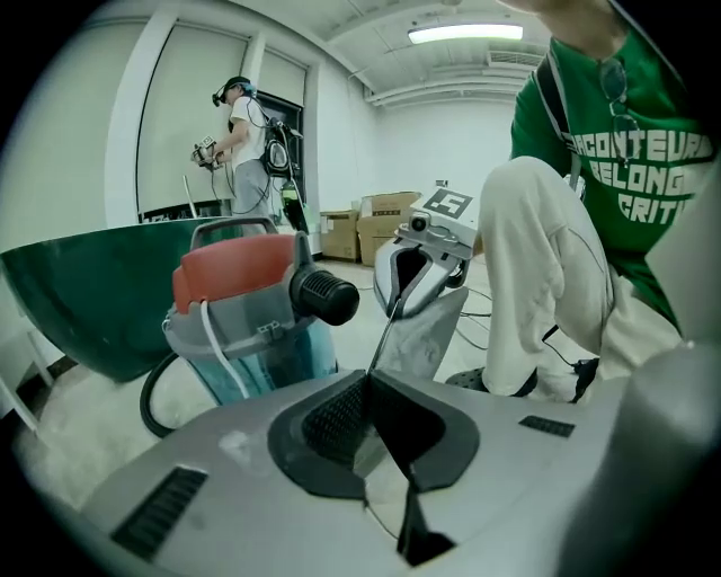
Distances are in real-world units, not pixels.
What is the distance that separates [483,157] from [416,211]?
3.00m

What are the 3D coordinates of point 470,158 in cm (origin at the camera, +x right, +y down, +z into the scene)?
(157.7, -195.7, 194.9)

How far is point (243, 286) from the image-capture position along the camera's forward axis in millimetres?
171

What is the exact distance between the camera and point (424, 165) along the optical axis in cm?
229.6

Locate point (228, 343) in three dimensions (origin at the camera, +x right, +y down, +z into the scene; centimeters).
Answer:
(-15.9, 6.4, 16.2)

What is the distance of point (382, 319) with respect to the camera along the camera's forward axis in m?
0.82

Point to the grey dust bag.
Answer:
(427,337)

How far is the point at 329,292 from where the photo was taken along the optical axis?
0.17 metres

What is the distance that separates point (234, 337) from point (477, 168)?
10.364ft

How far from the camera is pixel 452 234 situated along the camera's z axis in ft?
0.64

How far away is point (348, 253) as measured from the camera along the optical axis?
171.0 cm

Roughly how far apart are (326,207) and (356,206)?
480mm

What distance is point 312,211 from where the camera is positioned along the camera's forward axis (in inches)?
71.74

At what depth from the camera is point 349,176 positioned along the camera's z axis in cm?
204.6

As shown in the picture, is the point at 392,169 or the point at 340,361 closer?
the point at 340,361

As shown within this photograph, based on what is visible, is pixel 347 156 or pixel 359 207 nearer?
pixel 359 207

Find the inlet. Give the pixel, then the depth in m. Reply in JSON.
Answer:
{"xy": [326, 295], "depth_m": 0.170}

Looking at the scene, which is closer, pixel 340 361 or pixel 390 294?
pixel 390 294

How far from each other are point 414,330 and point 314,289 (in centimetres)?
11.0
